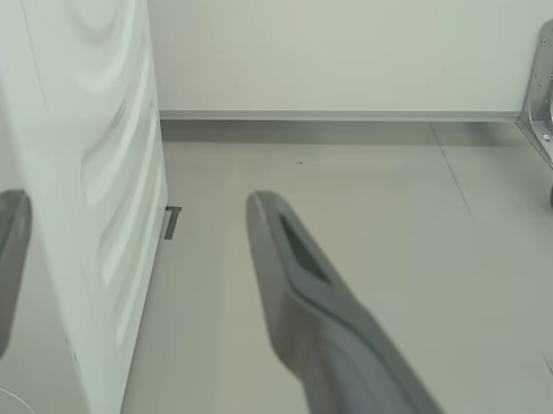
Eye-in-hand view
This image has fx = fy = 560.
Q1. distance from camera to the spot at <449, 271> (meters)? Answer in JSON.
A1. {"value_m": 0.815}

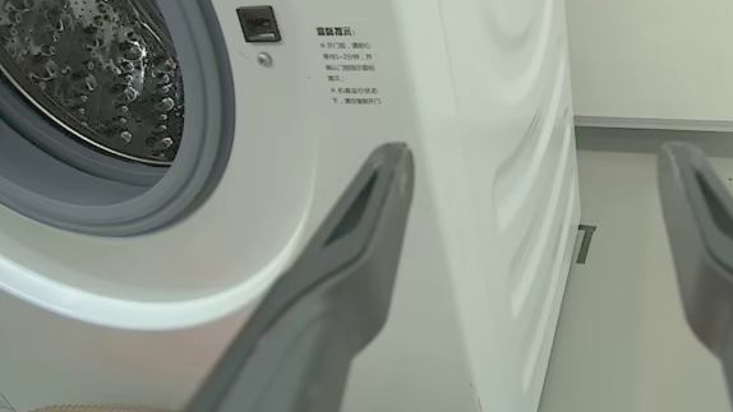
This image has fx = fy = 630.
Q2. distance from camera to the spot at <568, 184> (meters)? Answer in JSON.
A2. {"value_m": 0.757}

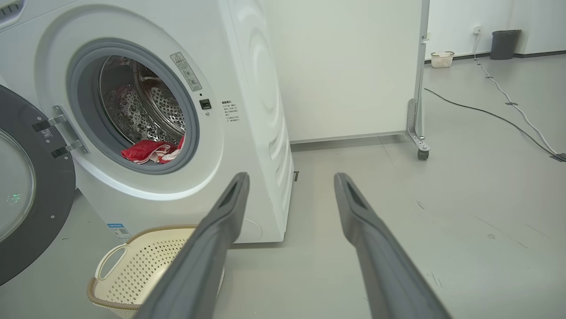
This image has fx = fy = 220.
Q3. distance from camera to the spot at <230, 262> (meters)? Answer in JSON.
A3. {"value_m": 0.654}

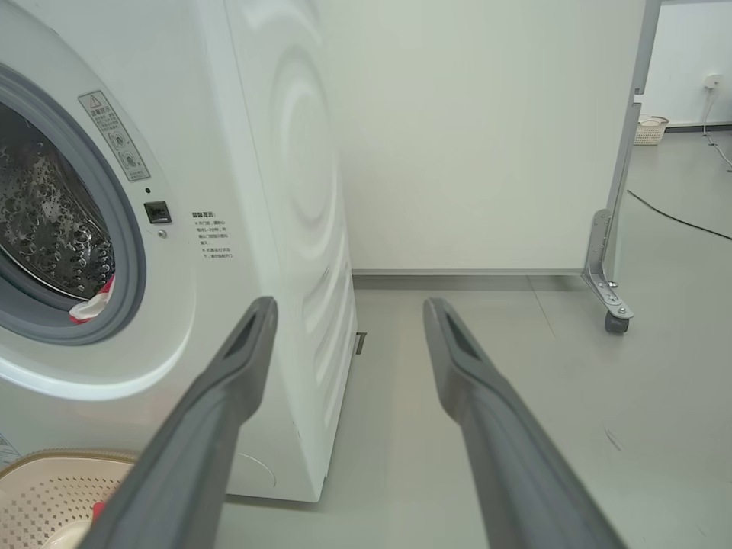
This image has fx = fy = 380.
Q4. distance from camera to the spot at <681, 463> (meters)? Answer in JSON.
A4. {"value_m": 0.583}

